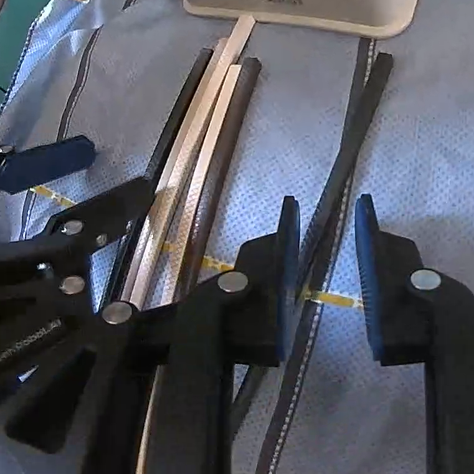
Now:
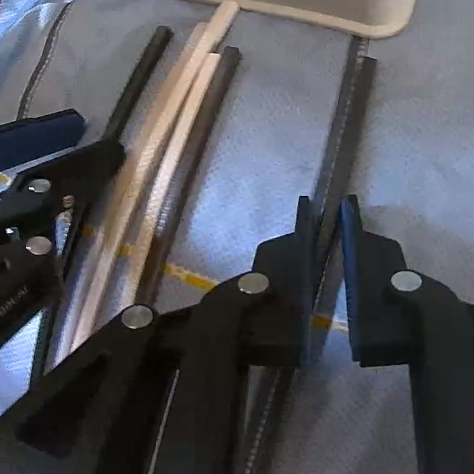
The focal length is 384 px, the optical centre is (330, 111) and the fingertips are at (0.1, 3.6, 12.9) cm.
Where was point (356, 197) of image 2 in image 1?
[370, 196]
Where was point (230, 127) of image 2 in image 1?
[255, 130]
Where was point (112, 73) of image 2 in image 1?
[143, 91]
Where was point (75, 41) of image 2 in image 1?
[106, 64]
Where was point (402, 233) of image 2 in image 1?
[417, 230]
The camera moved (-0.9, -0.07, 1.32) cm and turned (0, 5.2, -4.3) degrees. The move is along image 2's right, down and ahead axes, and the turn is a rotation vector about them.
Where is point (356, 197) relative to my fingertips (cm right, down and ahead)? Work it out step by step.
In image 1: (370, 196)
Lens distortion: small
With the camera's turn undone = (370, 196) rotated by (0, -5.2, 4.3) degrees = (329, 197)
Shift in x = 329 − 356 = -27 px
Pixels from centre = 329 − 330 = -1 px
Depth = (focal length × move right − pixels from centre × move ahead) / shift = (384 × (-0.9) − (-1) × 1.32) / (-27) = (-345.6 − (-1.32)) / (-27) = -344.28 / (-27) = 12.8 cm
Right of the camera = (x − centre x) × depth / focal length = (356 − 330) × 12.8 / 384 = 0.9 cm
Down from the camera = (y − centre y) × depth / focal length = (197 − 111) × 12.8 / 384 = 2.9 cm
From the fingertips = (right, down, depth) − fingertips = (0.9, 2.9, 12.8) − (0.1, 3.6, 12.9) = (0.8, -0.7, -0.1) cm
Between the fingers? yes
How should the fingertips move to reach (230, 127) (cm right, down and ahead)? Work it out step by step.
In image 1: (255, 130)
Lens distortion: small
With the camera's turn undone = (255, 130) rotated by (0, -5.2, 4.3) degrees = (217, 123)
Shift in x = 217 − 230 = -13 px
Pixels from centre = 217 − 330 = -113 px
Depth = (focal length × move right − pixels from centre × move ahead) / shift = (384 × (-0.9) − (-113) × 1.32) / (-13) = (-345.6 − (-149.16)) / (-13) = -196.44 / (-13) = 15.1 cm
Right of the camera ≈ -4.1 cm
Down from the camera ≈ 0.7 cm
From the fingertips = (right, down, depth) − fingertips = (-4.1, 0.7, 15.1) − (0.1, 3.6, 12.9) = (-4.2, -2.9, 2.2) cm
Between the fingers? no
